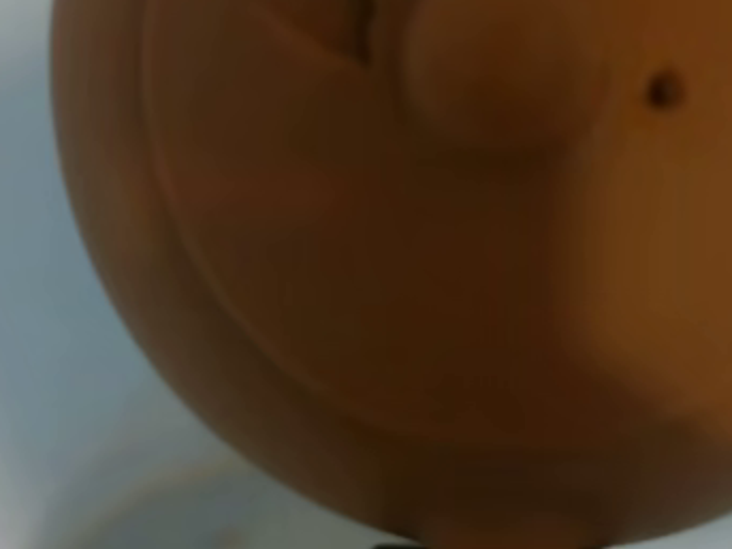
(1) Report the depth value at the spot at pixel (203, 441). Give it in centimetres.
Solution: ~23.3 cm.
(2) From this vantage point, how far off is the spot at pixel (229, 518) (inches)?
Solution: ~9.1 in.
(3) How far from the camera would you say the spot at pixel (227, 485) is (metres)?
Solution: ~0.232 m.
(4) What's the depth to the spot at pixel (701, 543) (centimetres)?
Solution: ~20.9 cm.
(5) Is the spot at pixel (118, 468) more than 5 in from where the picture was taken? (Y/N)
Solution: Y.
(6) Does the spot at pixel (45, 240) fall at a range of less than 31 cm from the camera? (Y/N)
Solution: Y.
